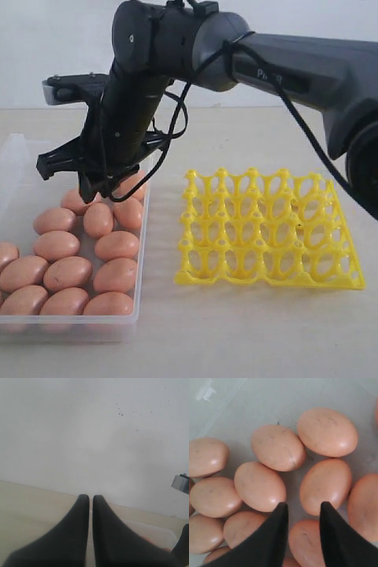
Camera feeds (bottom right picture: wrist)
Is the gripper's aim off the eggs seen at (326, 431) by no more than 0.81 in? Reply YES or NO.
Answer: NO.
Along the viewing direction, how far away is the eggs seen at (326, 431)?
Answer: Close to 6.4 in.
